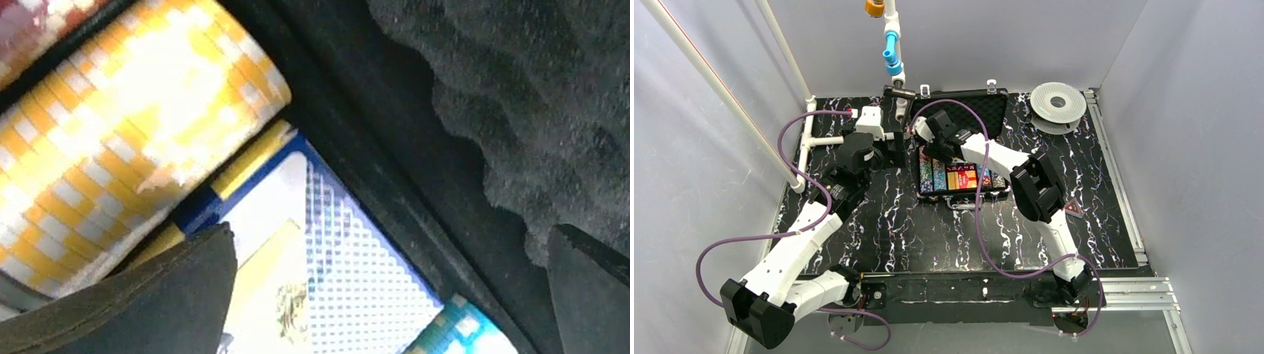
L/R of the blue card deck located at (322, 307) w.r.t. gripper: left
